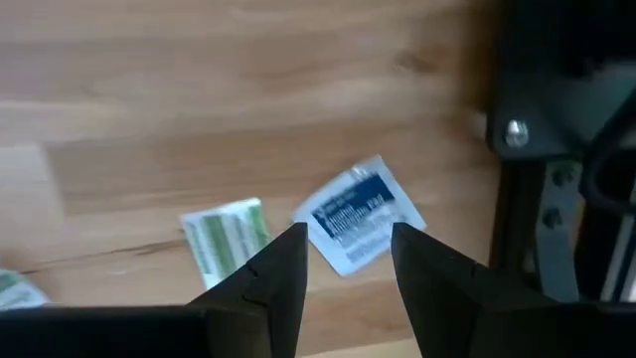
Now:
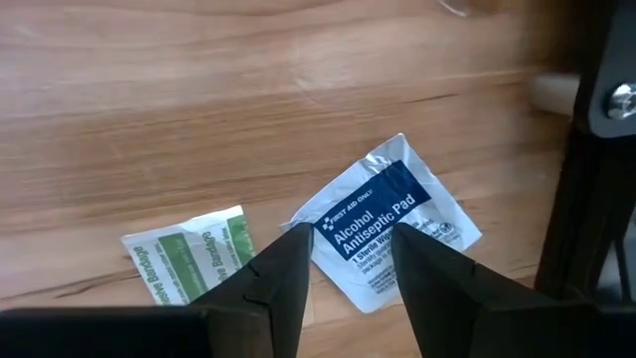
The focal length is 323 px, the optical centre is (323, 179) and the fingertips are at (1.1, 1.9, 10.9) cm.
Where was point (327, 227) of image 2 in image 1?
[321, 215]
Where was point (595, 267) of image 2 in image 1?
[520, 257]
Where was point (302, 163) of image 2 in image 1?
[306, 170]
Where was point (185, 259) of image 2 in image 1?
[220, 234]
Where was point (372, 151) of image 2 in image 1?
[356, 165]
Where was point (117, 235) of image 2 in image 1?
[178, 214]
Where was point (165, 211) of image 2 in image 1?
[210, 200]
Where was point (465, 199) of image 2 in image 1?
[423, 201]
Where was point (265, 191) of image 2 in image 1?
[278, 188]
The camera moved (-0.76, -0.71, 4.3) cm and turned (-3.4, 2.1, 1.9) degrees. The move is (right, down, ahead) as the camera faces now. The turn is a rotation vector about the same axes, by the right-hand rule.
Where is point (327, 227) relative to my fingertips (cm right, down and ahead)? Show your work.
Same point in image 1: (321, 215)
Lens distortion: small
Corrected for the turn = (321, 215) rotated by (3.4, -2.1, -1.9) degrees = (310, 196)
Parallax in y = 196 − 227 = -31 px
Pixels from centre = 196 − 179 = 17 px
Depth = (focal length × move down − pixels from centre × move ahead) ÷ parallax = (323 × (-0.71) − 17 × 4.3) ÷ (-31) = (-229.33 − 73.1) ÷ (-31) = -302.43 ÷ (-31) = 9.8 cm
Right of the camera = (x − centre x) × depth ÷ focal length = (327 − 323) × 9.8 ÷ 323 = 0.1 cm
Down from the camera = (y − centre y) × depth ÷ focal length = (227 − 179) × 9.8 ÷ 323 = 1.5 cm
Offset = (right, down, depth) − fingertips = (0.1, 1.5, 9.8) − (1.1, 1.9, 10.9) = (-1.0, -0.4, -1.1) cm
If I closed now, would that point be between the fingertips? yes
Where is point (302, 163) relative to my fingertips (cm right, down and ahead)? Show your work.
Same point in image 1: (306, 170)
Lens distortion: small
Corrected for the turn = (306, 170) rotated by (3.4, -2.1, -1.9) degrees = (293, 151)
Parallax in y = 151 − 163 = -12 px
Pixels from centre = 151 − 179 = -28 px
Depth = (focal length × move down − pixels from centre × move ahead) ÷ parallax = (323 × (-0.71) − (-28) × 4.3) ÷ (-12) = (-229.33 − (-120.4)) ÷ (-12) = -108.93 ÷ (-12) = 9.1 cm
Right of the camera = (x − centre x) × depth ÷ focal length = (302 − 323) × 9.1 ÷ 323 = -0.6 cm
Down from the camera = (y − centre y) × depth ÷ focal length = (163 − 179) × 9.1 ÷ 323 = -0.5 cm
Offset = (right, down, depth) − fingertips = (-0.6, -0.5, 9.1) − (1.1, 1.9, 10.9) = (-1.7, -2.4, -1.8) cm
If I closed now, would that point be between the fingertips? no
